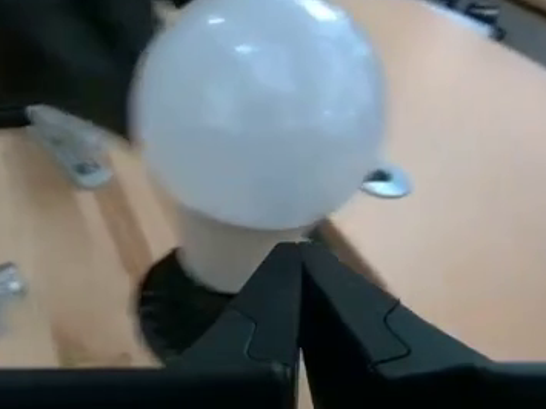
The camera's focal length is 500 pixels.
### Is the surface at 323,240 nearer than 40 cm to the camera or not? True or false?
false

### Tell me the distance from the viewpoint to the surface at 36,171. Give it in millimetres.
492 mm

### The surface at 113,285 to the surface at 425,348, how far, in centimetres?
37.3 cm

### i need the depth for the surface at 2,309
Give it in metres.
0.368 m

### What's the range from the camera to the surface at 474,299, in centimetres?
46.4 cm

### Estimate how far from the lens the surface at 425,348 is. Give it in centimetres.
6.5 cm

